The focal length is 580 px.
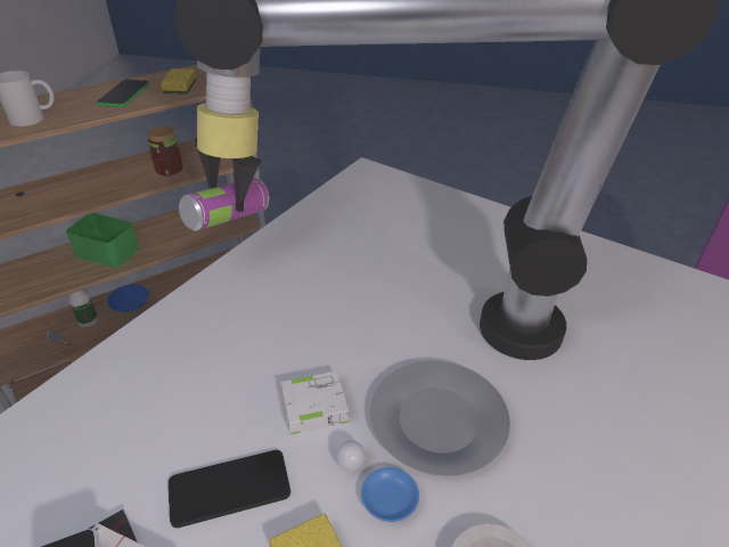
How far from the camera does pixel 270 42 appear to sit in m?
0.734

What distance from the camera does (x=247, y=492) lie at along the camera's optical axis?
0.745 metres

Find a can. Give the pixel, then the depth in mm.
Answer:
[221, 205], 839 mm

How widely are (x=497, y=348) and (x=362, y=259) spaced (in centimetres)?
32.6

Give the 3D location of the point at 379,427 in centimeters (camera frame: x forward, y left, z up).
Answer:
(81.6, -2.2, -21.7)

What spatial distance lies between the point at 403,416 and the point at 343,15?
54.3cm

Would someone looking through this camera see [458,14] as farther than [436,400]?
No

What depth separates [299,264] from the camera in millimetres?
1119

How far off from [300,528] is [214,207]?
0.442m

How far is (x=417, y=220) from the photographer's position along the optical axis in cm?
124.0

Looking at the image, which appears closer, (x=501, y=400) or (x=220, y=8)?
(x=220, y=8)

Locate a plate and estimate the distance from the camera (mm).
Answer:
(440,418), 843 mm

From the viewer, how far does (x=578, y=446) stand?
32.08 inches

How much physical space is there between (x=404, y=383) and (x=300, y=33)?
20.13 inches

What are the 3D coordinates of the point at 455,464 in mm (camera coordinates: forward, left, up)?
(776, -121, -255)

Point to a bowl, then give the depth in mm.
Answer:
(390, 495), 750 mm

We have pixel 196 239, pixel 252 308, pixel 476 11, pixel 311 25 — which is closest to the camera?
pixel 476 11

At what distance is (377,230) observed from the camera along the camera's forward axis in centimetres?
120.9

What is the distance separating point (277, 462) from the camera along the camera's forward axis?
78.0 centimetres

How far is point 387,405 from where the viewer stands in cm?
85.1

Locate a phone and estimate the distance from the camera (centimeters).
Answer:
(227,488), 75.0 centimeters
